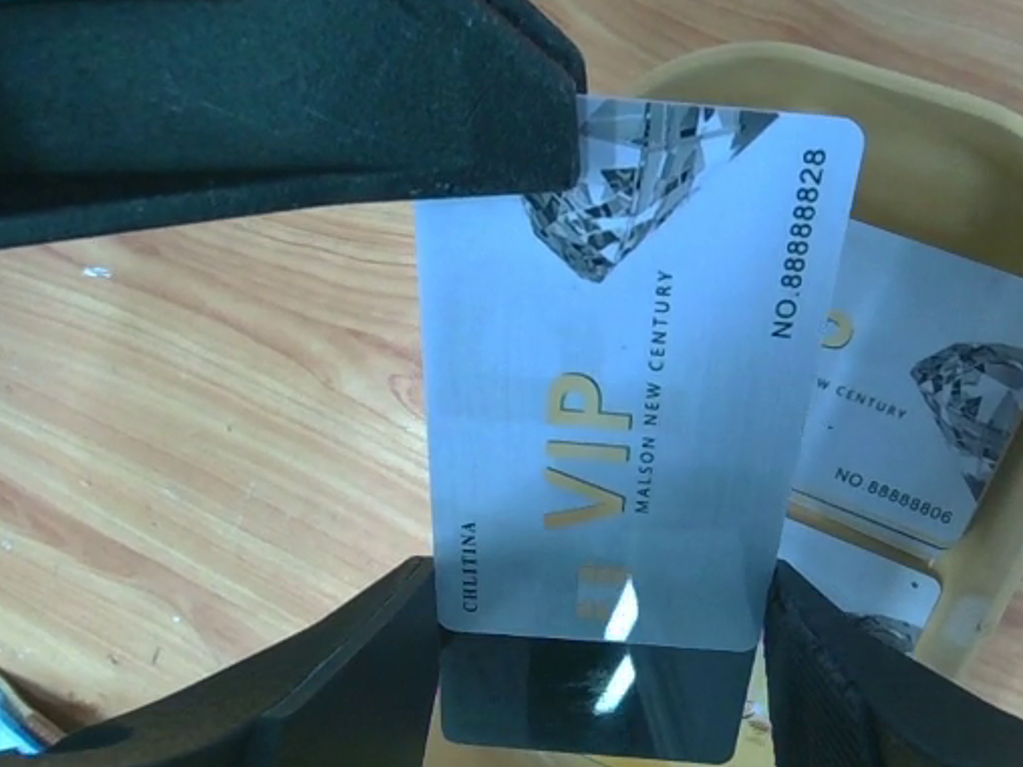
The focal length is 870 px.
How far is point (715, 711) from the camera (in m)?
0.15
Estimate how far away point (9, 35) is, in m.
0.09
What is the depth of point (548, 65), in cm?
9.5
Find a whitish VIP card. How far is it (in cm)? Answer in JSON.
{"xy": [625, 296], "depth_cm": 11.5}
